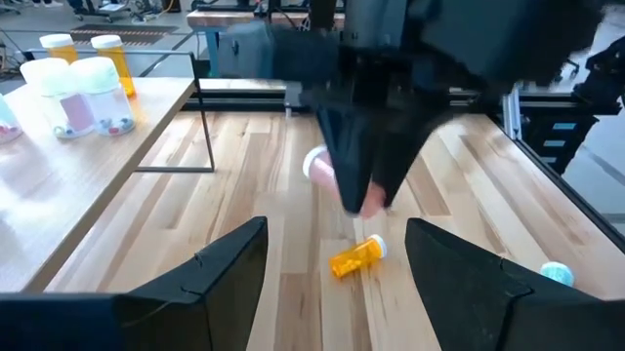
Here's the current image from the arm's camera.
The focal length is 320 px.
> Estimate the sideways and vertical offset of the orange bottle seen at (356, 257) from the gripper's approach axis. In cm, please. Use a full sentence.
The alignment correction needed for the orange bottle seen at (356, 257) in the end effector's frame is 3.5cm right and 14.5cm down.
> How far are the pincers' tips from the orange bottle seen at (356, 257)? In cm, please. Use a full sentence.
The orange bottle seen at (356, 257) is located 24.8cm from the end effector's fingertips.
